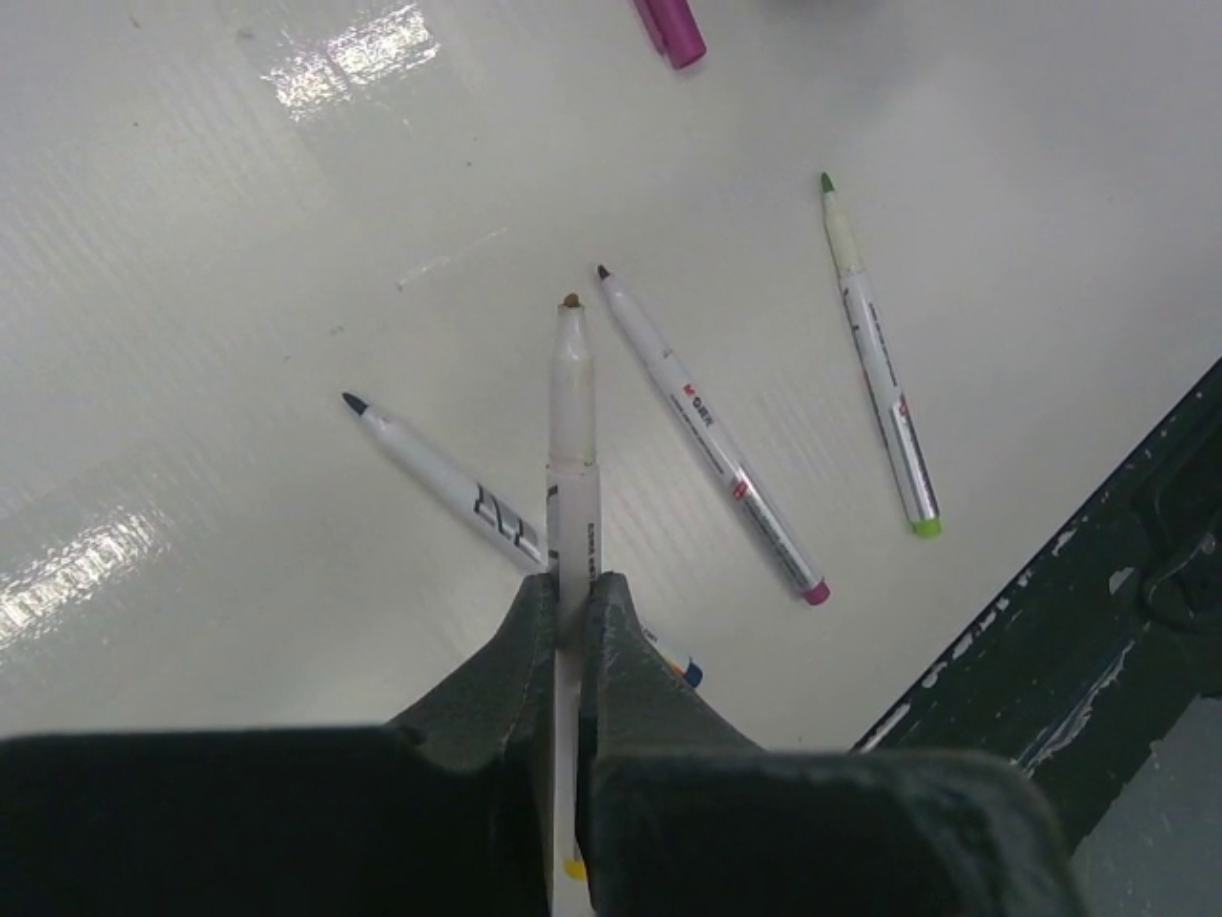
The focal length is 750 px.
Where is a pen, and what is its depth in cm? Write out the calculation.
Position in the image: (888, 400)
Edges: (821, 180), (930, 538)
Apparent size = sqrt((930 - 821)**2 + (538 - 180)**2) = 374 px
Physical size ~ 13.4 cm
Distance = focal length * physical size / apparent size = 750 * 13.4 / 374 = 26.9 cm
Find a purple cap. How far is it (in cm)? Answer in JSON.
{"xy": [673, 27], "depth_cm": 22.5}
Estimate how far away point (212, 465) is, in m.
0.18
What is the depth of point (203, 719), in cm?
18.2
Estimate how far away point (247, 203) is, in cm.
18.5
